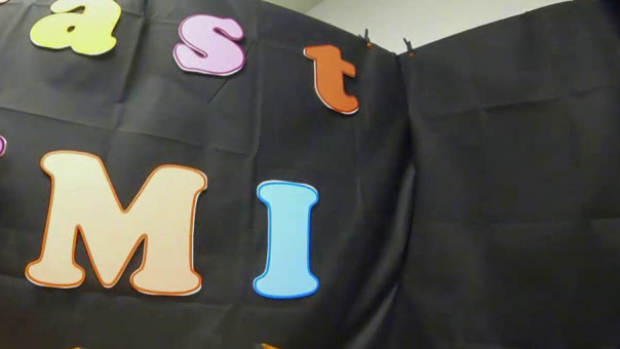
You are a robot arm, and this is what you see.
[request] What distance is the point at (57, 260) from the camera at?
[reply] 0.448 m
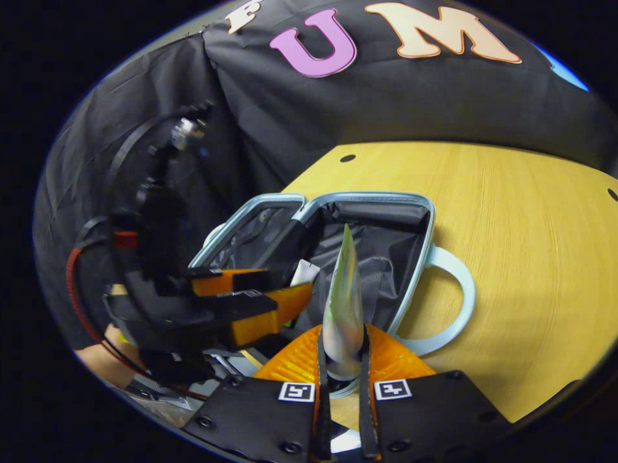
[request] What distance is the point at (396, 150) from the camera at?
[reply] 0.537 m
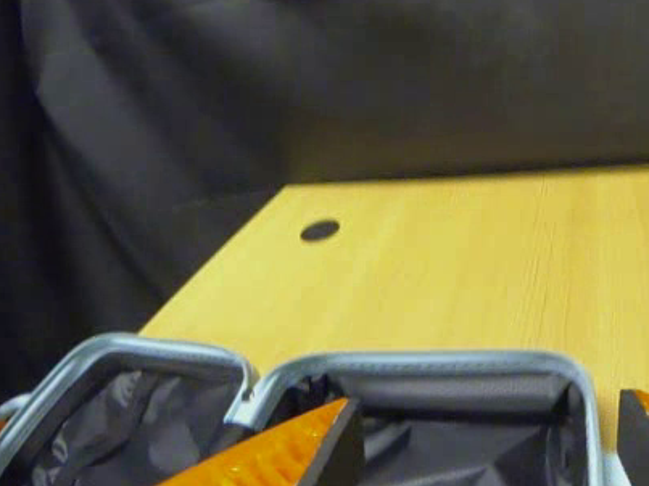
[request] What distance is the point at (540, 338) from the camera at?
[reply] 0.392 m
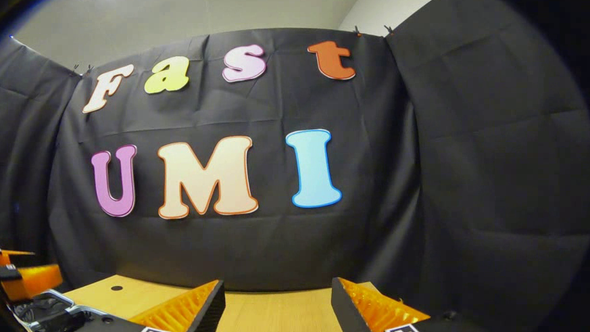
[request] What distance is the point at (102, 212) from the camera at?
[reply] 0.600 m
